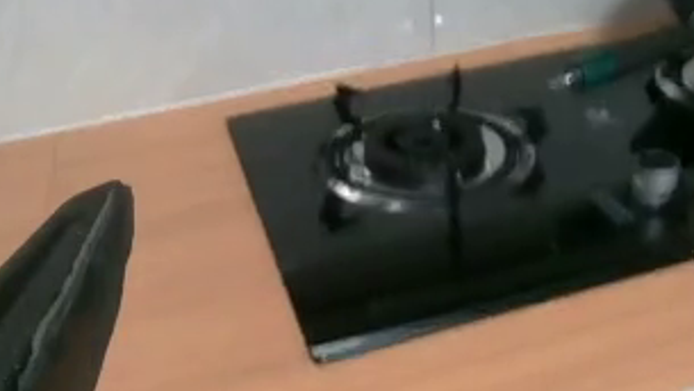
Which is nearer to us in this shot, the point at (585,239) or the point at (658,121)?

The point at (585,239)

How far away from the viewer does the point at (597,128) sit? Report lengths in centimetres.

About 76.2cm

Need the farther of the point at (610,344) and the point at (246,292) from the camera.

The point at (246,292)

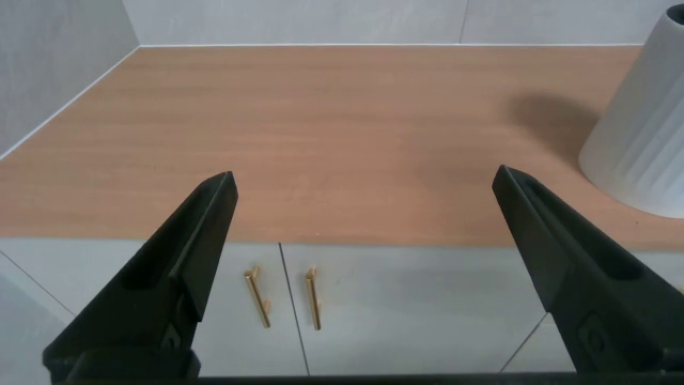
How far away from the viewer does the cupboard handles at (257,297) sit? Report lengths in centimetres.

About 50.7cm

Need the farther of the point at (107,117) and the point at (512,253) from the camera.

The point at (107,117)

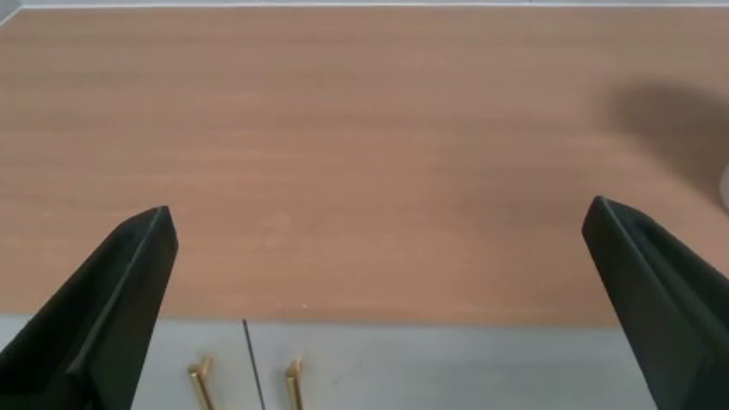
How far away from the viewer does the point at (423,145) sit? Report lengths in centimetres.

About 58.7cm

